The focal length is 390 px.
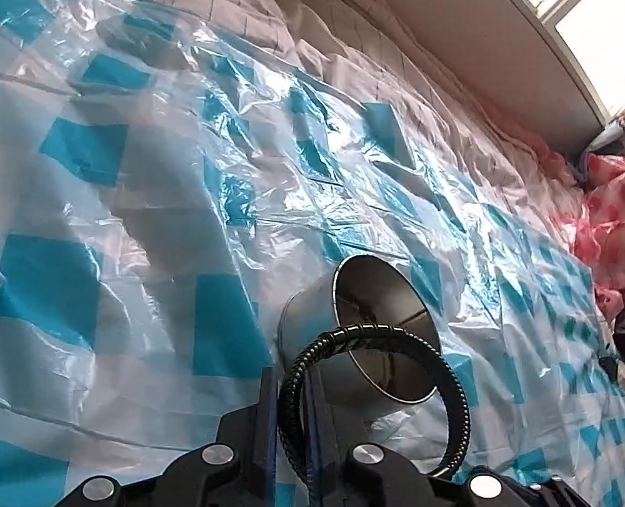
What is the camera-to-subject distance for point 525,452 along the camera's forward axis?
32.0cm

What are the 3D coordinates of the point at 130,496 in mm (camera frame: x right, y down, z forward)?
(-38, 52, 64)

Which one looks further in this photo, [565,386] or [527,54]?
[527,54]

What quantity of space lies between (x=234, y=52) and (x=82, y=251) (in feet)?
1.164

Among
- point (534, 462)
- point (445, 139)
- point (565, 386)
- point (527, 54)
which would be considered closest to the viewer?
point (534, 462)

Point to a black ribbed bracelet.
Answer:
(449, 375)

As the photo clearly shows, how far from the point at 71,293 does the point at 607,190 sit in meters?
1.507

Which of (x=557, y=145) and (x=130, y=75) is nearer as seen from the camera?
(x=130, y=75)

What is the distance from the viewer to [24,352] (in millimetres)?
125

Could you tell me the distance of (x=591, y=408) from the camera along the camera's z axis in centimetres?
45.0

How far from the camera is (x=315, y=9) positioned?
2.536 feet

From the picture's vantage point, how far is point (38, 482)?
10.0 centimetres

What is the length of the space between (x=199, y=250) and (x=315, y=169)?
0.642 feet

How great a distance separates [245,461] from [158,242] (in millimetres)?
158

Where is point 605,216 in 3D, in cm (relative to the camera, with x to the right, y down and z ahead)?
(100.8, -14.8, 103.9)

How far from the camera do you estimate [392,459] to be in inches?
2.91

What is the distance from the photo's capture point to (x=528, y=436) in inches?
13.15

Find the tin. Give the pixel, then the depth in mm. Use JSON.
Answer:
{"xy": [362, 312], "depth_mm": 274}

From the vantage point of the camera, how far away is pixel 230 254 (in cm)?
21.3
